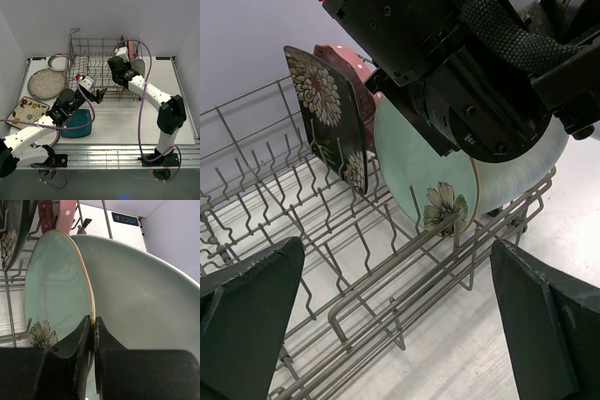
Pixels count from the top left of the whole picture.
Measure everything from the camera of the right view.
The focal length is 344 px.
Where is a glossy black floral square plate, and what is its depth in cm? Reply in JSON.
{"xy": [322, 108], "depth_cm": 53.9}
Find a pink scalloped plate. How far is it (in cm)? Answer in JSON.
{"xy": [343, 60], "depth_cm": 47.7}
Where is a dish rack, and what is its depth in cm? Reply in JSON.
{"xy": [266, 196], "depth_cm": 60.2}
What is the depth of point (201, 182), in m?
0.587
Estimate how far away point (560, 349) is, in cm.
8.0
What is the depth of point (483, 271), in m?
0.481
